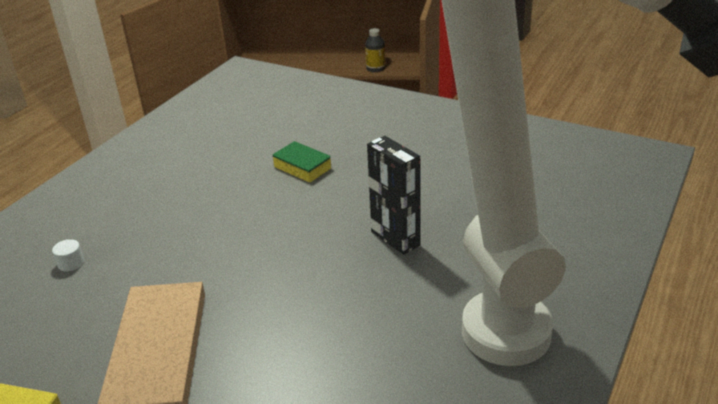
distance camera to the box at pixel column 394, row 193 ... 4 ft
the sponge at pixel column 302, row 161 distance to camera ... 5 ft
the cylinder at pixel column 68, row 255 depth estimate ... 4 ft
